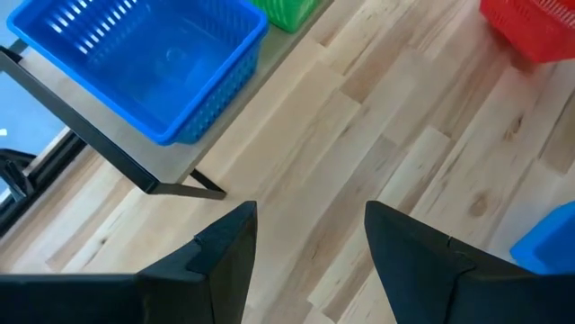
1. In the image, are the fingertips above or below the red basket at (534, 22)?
Below.
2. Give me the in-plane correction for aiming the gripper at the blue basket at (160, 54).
Left by 0.124 m and up by 0.059 m.
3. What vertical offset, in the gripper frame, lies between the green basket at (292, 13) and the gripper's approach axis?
Up by 0.089 m.
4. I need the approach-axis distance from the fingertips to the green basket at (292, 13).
0.157 m.
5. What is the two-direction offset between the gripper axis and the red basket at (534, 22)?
Right by 0.293 m and up by 0.100 m.
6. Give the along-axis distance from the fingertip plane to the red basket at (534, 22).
0.303 m.
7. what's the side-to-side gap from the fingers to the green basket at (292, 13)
Left by 0.009 m.
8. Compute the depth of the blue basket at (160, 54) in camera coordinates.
0.253 m.
